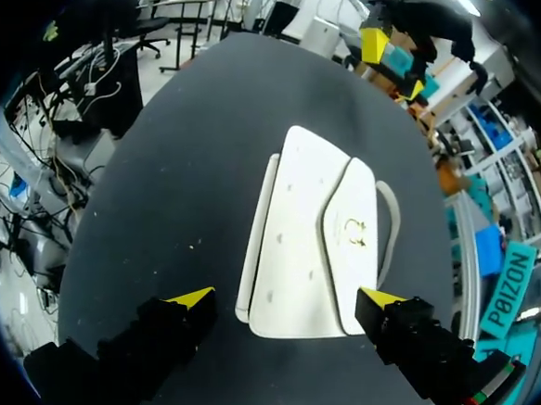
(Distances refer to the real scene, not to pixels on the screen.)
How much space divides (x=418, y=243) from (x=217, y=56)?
56.0cm

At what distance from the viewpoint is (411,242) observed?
10.83 inches

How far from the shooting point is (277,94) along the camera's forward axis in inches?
12.43

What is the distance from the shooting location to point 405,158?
0.379 m

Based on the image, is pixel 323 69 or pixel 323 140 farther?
pixel 323 69

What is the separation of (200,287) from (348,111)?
0.413 metres

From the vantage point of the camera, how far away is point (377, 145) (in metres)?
0.351

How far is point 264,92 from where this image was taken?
1.011 ft

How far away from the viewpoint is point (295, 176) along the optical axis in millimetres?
175

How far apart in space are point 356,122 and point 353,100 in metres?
0.094

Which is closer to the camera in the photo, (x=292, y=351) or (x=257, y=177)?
(x=292, y=351)

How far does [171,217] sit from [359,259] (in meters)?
0.190

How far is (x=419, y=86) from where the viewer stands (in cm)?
17.4

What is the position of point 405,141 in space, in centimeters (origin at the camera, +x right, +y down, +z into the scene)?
(35.3, -17.3, 41.8)

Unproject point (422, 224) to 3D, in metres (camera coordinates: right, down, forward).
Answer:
(0.303, 0.039, 0.306)

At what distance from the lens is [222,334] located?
0.500ft

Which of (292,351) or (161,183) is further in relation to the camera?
(161,183)
